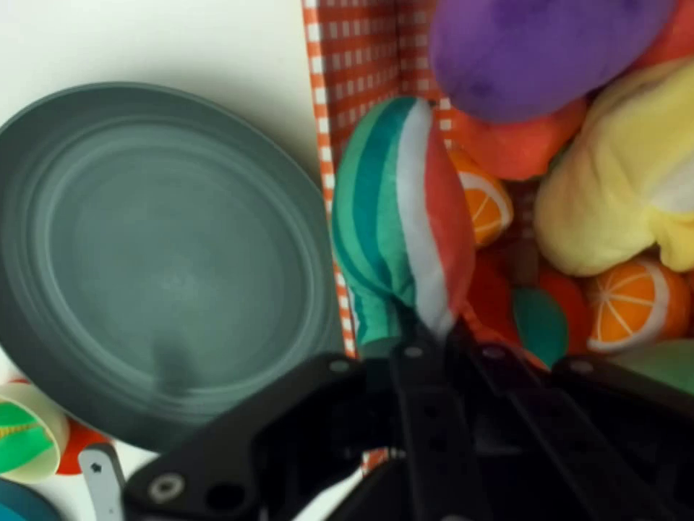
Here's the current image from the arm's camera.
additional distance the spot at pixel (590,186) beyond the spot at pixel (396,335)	7.5 cm
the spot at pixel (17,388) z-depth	37.4 cm
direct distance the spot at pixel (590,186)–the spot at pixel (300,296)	17.7 cm
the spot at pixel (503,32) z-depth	16.5 cm
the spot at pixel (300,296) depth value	32.9 cm
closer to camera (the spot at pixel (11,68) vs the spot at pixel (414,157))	the spot at pixel (414,157)
